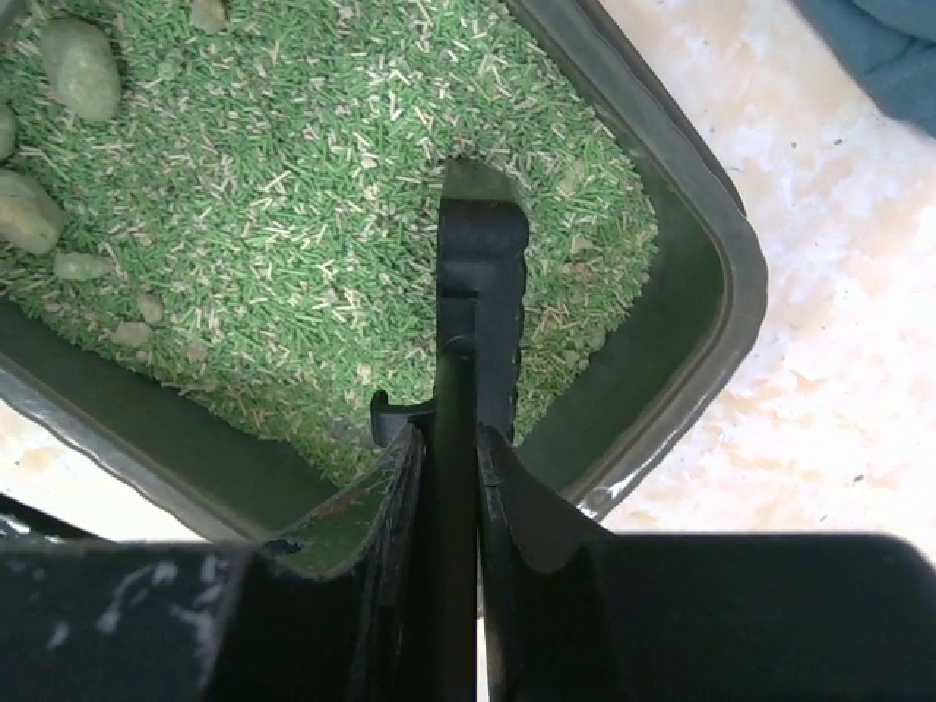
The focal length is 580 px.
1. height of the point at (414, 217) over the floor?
4.5 cm
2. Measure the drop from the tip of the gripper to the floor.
15.5 cm
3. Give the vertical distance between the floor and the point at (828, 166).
0.0 cm
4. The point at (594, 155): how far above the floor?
2.4 cm
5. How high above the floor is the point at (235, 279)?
2.5 cm
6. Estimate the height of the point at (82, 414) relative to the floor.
7.5 cm
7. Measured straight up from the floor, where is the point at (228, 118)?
1.6 cm
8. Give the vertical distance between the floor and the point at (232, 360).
1.6 cm
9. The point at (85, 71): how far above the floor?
1.8 cm
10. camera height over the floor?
29.0 cm
